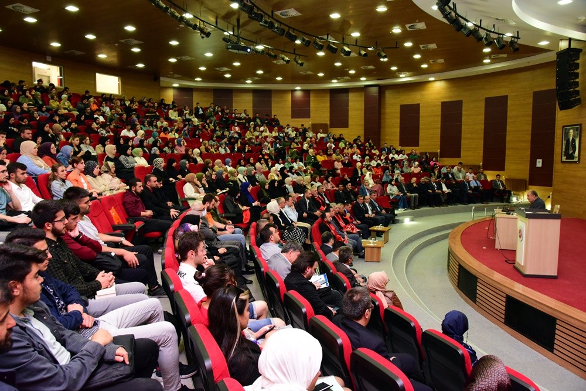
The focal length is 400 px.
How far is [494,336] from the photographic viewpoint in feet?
13.3

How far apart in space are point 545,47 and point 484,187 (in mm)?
4082

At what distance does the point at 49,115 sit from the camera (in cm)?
860

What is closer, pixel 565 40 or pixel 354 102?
pixel 565 40

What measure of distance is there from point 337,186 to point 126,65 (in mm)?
8671

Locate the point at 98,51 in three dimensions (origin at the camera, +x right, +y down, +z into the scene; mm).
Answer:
(-5655, -4196, 11664)

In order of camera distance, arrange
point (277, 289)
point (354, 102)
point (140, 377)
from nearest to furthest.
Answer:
point (140, 377), point (277, 289), point (354, 102)

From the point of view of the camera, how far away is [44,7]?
310 inches

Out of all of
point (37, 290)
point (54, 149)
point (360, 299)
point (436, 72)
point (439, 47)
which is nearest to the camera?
point (37, 290)

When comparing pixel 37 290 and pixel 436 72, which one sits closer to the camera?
pixel 37 290

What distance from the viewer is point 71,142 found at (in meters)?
6.62

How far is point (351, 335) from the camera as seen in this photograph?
7.43ft

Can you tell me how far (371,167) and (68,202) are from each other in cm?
1018

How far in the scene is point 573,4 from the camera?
6.79 m

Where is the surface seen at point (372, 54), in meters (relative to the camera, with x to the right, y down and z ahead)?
(2.28, -4.05, 11.49)

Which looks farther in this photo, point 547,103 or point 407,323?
point 547,103

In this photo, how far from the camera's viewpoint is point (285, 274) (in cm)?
342

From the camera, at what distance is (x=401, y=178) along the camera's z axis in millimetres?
10953

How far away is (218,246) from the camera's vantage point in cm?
410

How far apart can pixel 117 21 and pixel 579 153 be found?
10.2 m

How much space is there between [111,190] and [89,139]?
186 cm

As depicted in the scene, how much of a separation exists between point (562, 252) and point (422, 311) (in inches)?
105

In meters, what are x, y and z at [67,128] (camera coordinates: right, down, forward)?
(-4.61, -1.37, 8.17)
